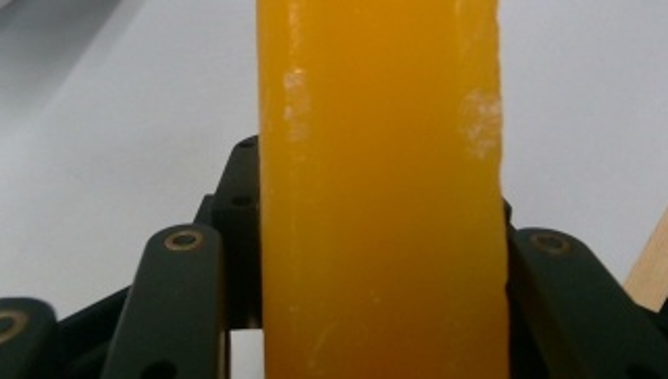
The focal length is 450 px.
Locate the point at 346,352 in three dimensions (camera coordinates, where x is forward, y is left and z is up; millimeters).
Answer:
(69, -2, -25)

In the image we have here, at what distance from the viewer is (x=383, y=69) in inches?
2.70

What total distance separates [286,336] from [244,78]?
0.143 meters

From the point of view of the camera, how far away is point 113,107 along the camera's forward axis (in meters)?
0.185

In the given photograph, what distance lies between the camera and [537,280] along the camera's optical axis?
70mm

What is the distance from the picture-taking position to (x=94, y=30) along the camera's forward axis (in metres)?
0.186

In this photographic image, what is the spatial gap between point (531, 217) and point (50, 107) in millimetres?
208

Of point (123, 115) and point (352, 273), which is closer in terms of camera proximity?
point (352, 273)

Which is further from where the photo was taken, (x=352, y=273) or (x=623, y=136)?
(x=623, y=136)

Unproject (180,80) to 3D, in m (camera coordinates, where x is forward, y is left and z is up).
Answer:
(0.188, 0.066, 0.046)

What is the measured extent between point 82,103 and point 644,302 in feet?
0.824

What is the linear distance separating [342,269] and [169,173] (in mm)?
136

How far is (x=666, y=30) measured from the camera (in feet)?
0.685

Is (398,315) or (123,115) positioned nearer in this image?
(398,315)

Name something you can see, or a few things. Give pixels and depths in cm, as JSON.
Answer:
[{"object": "orange block", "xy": [379, 184], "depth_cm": 6.9}]

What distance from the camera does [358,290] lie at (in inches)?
2.73

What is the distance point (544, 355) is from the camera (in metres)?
0.065

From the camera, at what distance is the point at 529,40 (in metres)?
0.202
